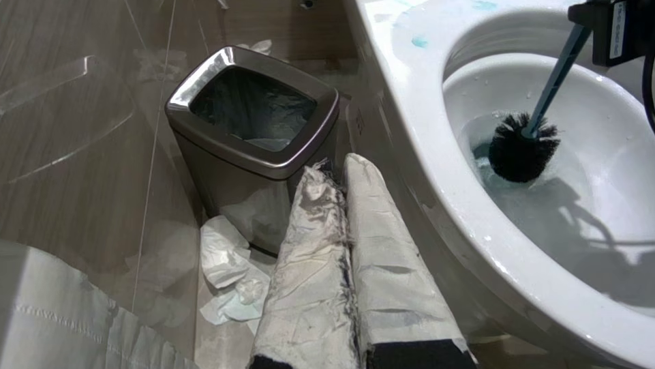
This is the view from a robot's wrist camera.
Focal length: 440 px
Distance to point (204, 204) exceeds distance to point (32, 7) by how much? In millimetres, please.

470 millimeters

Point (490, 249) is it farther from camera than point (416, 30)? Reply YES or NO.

NO

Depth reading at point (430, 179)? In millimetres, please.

432 millimeters

